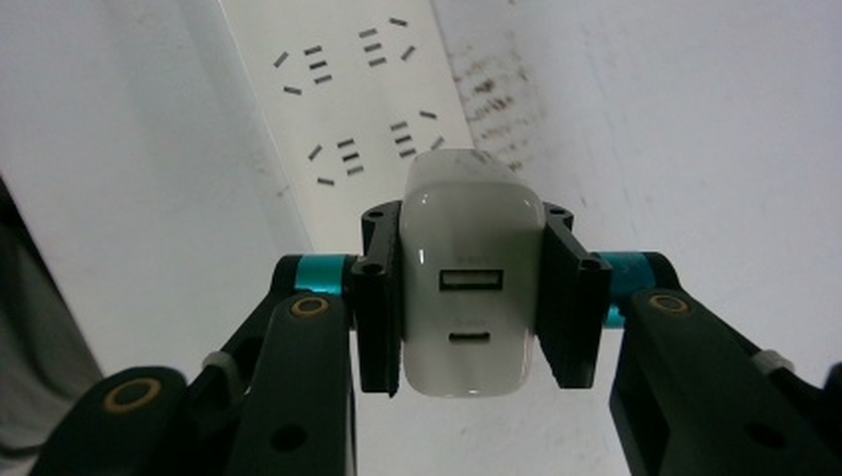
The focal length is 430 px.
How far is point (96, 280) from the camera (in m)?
0.220
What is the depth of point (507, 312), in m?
0.099
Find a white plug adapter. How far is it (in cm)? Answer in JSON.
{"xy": [471, 213], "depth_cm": 9.3}
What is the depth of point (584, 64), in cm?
23.0
